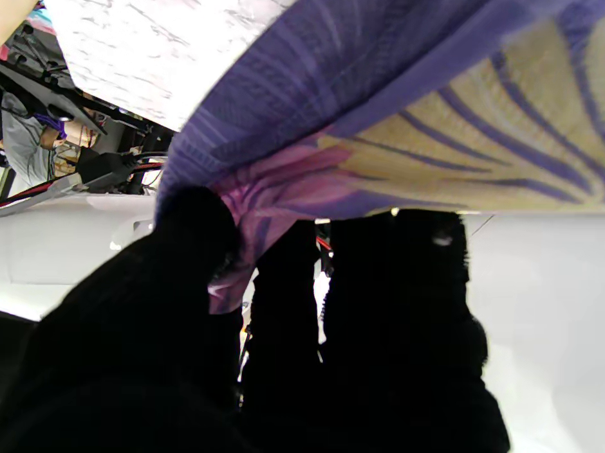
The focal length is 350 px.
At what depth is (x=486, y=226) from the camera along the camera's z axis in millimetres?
660

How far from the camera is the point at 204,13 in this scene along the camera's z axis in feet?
1.16

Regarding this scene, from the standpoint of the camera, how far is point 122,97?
2.393ft

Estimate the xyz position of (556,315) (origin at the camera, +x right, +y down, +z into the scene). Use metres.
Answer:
(0.348, 0.123, 0.500)

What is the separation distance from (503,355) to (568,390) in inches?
3.34

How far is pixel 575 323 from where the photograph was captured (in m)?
0.48

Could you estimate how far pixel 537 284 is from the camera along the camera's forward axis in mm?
538

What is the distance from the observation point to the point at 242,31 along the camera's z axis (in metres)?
0.36

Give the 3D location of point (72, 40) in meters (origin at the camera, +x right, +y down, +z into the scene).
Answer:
(-0.352, -0.284, 0.521)

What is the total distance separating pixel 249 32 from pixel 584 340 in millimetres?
549

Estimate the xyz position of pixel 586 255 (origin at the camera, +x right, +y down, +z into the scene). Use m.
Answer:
(0.393, 0.041, 0.510)

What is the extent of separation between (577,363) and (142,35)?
0.69m

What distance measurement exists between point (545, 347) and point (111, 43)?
73.4 centimetres

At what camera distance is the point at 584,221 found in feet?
1.75

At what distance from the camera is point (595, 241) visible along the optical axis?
507 millimetres

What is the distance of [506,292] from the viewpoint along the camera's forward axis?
0.57 m

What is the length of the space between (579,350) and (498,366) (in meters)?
0.10

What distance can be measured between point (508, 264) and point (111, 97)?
847 mm
